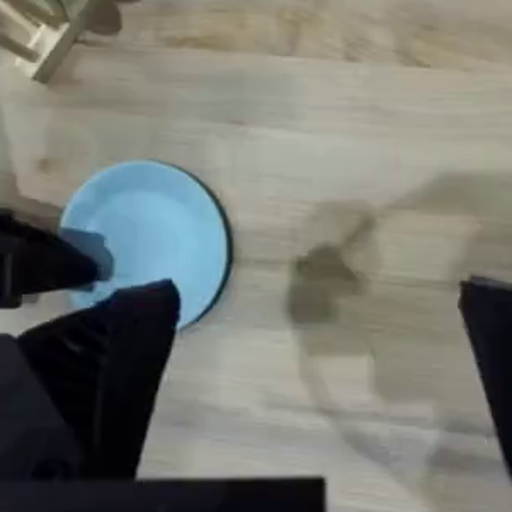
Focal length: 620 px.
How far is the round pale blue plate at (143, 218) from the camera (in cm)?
41.7
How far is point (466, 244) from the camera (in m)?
0.387
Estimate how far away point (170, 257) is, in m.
0.405
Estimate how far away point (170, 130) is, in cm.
40.6
